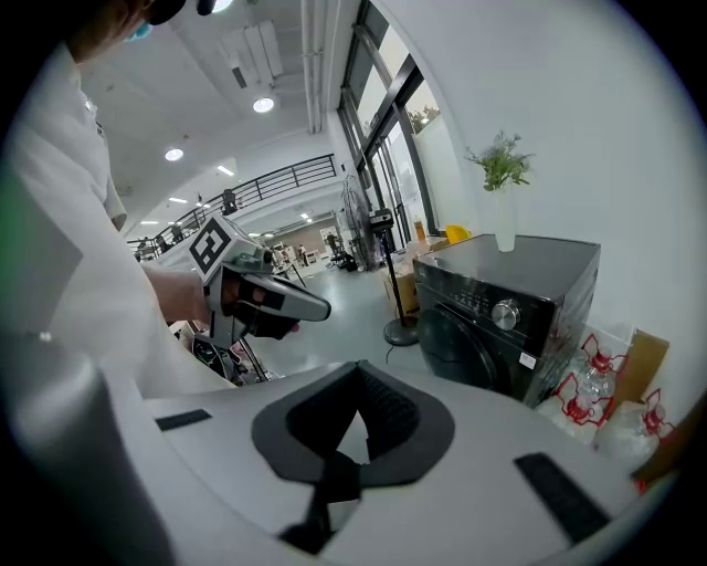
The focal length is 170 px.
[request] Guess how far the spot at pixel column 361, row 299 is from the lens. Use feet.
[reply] 8.4
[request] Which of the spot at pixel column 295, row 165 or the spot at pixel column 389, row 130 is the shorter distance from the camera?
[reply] spot at pixel column 389, row 130
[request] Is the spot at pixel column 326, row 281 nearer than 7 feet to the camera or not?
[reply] No
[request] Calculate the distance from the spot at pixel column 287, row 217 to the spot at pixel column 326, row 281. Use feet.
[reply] 9.3
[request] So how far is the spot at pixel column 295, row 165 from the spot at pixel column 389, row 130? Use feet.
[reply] 12.4
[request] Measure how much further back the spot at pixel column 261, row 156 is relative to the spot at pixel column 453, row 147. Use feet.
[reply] 11.0
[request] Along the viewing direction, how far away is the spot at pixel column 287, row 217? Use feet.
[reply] 17.0
